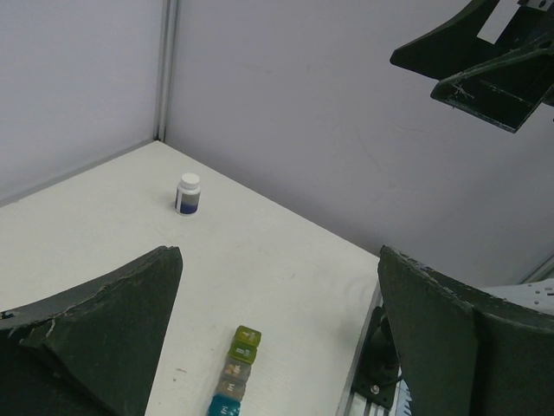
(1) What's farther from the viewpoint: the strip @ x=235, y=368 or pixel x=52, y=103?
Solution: pixel x=52, y=103
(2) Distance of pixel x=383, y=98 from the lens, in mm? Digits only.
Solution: 719
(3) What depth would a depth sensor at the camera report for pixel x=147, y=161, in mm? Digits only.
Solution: 874
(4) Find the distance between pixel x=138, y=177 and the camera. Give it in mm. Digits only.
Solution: 819
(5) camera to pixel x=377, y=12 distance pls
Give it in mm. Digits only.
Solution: 653
